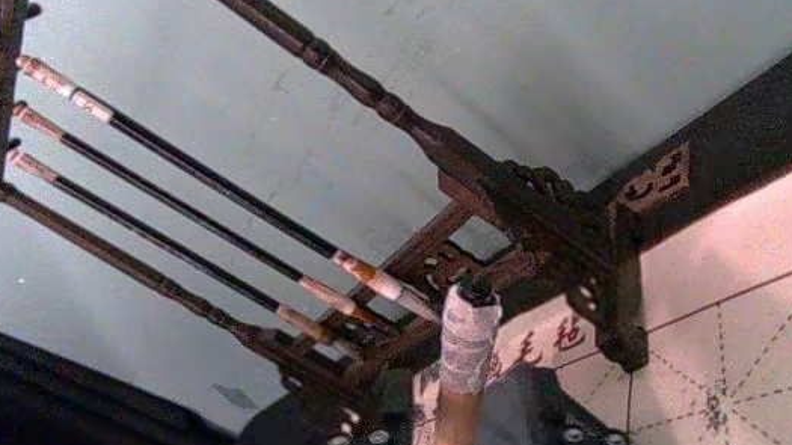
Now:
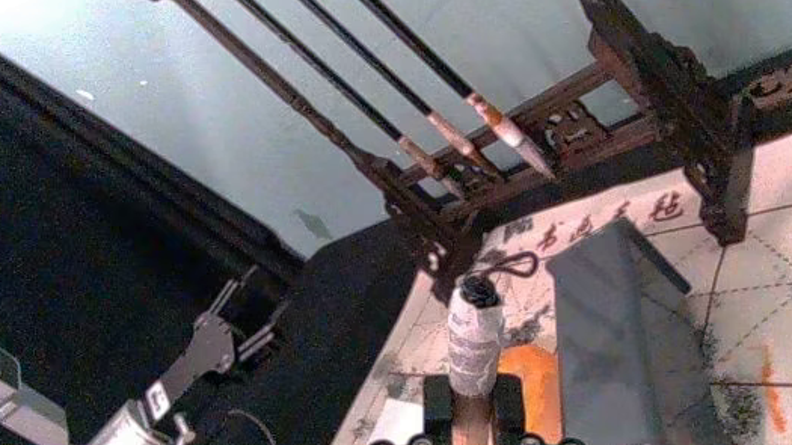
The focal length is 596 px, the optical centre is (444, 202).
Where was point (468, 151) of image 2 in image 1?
[351, 310]
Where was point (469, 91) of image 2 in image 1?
[334, 250]
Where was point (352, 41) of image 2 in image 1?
[200, 218]
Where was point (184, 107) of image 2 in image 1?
[71, 299]
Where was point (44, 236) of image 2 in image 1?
out of view
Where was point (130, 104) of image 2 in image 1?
[12, 305]
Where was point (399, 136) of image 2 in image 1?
[275, 306]
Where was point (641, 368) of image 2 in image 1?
out of view
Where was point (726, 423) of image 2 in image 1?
out of view
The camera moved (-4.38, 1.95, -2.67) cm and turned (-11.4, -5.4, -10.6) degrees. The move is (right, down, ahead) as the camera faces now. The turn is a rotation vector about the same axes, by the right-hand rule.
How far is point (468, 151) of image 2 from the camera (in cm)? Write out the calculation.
Match in image 1: (351, 310)
Lens distortion: small
Without the rotation = (351, 310) rotated by (11.4, 5.4, 10.6) degrees = (402, 177)
Parallax in x = 402 - 468 = -66 px
Pixels from centre = 402 - 444 = -42 px
Depth = (focal length * move right - pixels from centre * move ahead) / parallax = (596 * (-4.38) - (-42) * (-2.67)) / (-66) = (-2610.48 - 112.14) / (-66) = -2722.62 / (-66) = 41.3 cm
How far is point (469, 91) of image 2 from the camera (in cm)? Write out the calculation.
Match in image 1: (334, 250)
Lens distortion: small
Without the rotation = (334, 250) rotated by (11.4, 5.4, 10.6) degrees = (395, 116)
Parallax in x = 395 - 469 = -74 px
Pixels from centre = 395 - 444 = -49 px
Depth = (focal length * move right - pixels from centre * move ahead) / parallax = (596 * (-4.38) - (-49) * (-2.67)) / (-74) = (-2610.48 - 130.83) / (-74) = -2741.31 / (-74) = 37.0 cm
